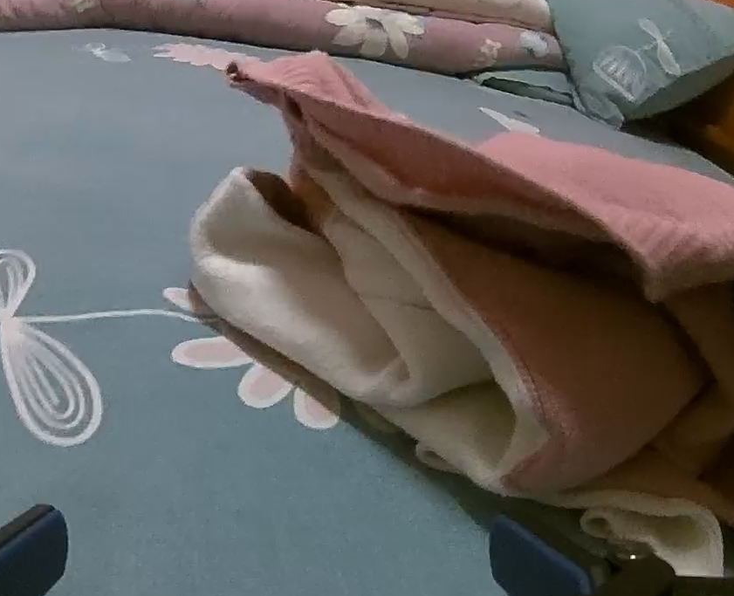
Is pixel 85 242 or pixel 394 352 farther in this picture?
pixel 85 242

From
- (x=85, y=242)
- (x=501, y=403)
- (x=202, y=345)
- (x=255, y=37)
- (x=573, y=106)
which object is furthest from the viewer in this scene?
(x=573, y=106)

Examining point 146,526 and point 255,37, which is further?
point 255,37

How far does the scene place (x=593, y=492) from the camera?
228 millimetres

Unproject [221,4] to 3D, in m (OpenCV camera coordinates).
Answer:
(-0.212, -0.460, 0.922)

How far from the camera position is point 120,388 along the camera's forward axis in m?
0.235

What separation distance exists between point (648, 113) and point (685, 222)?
1.002 m

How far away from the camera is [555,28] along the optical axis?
1118mm

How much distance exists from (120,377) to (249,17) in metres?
0.846

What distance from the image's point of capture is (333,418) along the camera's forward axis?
0.832ft

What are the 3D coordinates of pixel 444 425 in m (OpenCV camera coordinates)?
(0.029, 0.046, 0.234)

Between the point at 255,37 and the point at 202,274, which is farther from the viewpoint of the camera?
the point at 255,37

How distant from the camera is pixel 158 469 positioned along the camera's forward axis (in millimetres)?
208

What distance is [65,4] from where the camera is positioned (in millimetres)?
849

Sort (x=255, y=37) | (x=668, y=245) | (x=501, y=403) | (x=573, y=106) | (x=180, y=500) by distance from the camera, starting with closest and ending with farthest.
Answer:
(x=668, y=245)
(x=180, y=500)
(x=501, y=403)
(x=255, y=37)
(x=573, y=106)

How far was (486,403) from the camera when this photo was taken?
8.99 inches

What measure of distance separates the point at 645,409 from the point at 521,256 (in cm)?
7.2

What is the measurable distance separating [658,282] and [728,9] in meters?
1.169

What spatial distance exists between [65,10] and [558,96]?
83.8 cm

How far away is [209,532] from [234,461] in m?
0.033

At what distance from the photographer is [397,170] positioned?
0.728 feet

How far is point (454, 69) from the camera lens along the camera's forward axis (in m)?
1.074

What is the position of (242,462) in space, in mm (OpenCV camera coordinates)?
(-43, 58, 220)
